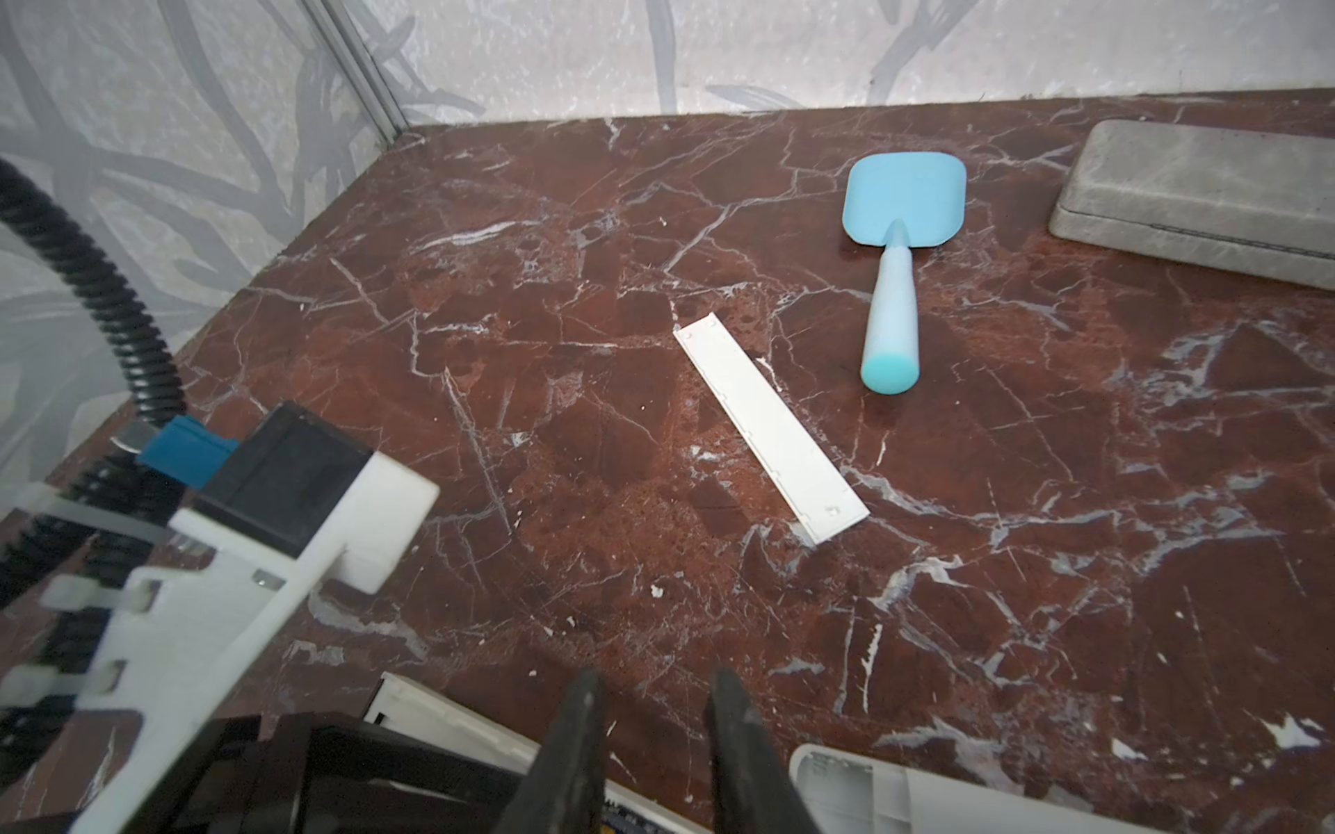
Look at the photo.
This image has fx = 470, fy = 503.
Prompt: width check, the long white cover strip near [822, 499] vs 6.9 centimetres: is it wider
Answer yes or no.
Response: No

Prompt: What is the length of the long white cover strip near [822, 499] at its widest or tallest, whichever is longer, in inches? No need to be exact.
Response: Estimated 6 inches.

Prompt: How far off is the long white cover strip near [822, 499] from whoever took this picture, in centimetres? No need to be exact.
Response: The long white cover strip near [822, 499] sits about 22 centimetres away.

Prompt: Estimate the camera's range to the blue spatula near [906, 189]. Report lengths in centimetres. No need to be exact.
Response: Roughly 31 centimetres.

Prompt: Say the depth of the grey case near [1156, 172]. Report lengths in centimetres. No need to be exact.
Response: Somewhere near 25 centimetres.

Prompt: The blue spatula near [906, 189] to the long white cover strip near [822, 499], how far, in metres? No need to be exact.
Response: 0.22 metres or so.

